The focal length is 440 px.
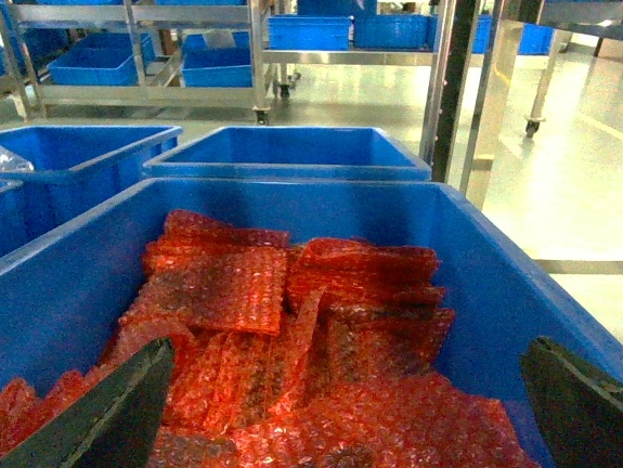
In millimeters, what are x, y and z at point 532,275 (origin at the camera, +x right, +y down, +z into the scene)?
(135, 26, 268)

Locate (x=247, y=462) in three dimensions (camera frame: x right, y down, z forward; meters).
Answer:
(-0.034, 0.120, 0.224)

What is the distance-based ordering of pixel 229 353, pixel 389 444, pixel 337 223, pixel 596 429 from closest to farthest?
pixel 596 429 → pixel 389 444 → pixel 229 353 → pixel 337 223

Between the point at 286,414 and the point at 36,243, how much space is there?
0.691 ft

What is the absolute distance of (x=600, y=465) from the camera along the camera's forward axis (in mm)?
78

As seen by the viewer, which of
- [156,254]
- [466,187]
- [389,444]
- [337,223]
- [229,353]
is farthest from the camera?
[466,187]

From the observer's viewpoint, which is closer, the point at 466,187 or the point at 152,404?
the point at 152,404

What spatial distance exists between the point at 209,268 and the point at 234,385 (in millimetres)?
151

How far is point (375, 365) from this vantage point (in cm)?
34.1

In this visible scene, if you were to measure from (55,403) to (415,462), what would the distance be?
0.632ft

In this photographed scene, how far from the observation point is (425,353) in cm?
41.2

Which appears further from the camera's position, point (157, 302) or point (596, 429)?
point (157, 302)

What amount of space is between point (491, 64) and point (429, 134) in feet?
0.485

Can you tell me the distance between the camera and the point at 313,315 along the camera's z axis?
0.346 meters

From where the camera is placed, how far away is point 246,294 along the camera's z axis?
0.377 metres

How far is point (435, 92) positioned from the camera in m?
0.761

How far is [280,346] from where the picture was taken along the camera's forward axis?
35.2 cm

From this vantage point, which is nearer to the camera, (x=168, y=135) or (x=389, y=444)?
(x=389, y=444)

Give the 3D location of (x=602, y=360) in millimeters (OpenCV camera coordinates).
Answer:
(127, 55, 189)

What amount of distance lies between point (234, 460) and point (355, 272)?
23.0cm

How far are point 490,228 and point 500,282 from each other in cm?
6.7

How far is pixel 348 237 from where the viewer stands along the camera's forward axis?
1.704 ft

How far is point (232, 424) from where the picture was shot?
0.259m
